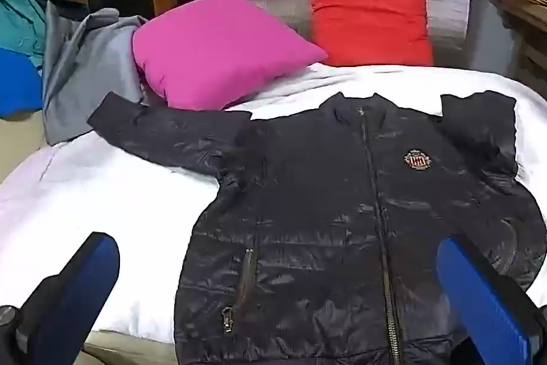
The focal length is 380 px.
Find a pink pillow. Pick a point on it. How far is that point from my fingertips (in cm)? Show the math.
Where the fingertips would meet: at (276, 224), depth ≈ 13.1 cm
Pink pillow: at (216, 49), depth ≈ 84.0 cm
Ahead = object depth - fingertip depth = 84.0 - 13.1 = 70.9 cm
Right of the fingertips ≈ -13.8 cm
Down from the fingertips ≈ -21.4 cm
Total distance = √(ahead² + right² + down²) = √(70.9² + (-13.8)² + (-21.4)²) = 75.3 cm
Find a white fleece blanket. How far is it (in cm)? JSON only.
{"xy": [84, 186], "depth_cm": 62.2}
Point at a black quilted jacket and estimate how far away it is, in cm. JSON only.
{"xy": [311, 307], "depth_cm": 33.3}
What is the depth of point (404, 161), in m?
0.61
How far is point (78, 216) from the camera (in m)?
0.55
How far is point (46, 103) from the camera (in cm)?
74.8
